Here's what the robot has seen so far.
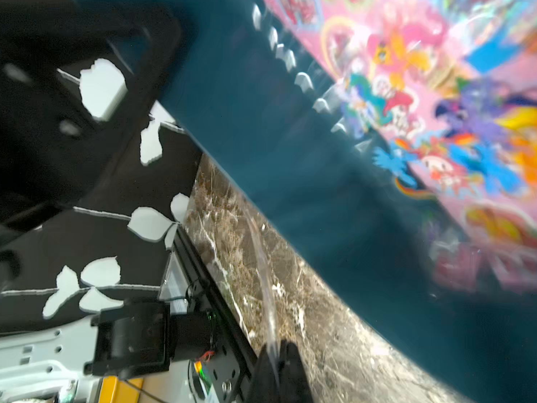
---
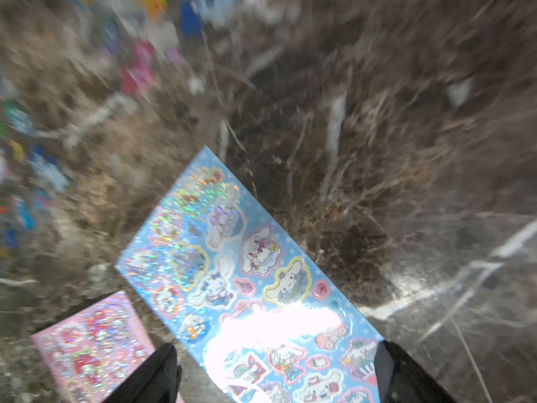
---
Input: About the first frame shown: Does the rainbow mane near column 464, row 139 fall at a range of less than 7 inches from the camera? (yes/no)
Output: yes
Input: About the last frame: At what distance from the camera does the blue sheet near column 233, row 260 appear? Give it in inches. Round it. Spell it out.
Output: five inches
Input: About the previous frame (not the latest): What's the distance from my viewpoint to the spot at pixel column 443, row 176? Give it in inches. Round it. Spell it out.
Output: five inches
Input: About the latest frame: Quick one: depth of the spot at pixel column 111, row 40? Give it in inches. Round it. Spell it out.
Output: five inches
